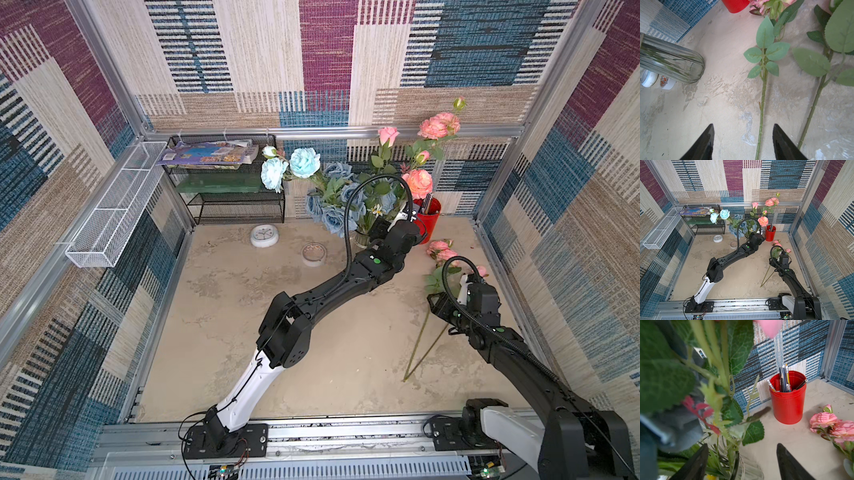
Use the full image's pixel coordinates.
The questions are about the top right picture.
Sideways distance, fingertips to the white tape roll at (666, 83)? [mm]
It comes to 327 mm to the left.

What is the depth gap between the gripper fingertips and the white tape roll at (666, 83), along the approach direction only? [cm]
That'd be 25.4 cm.

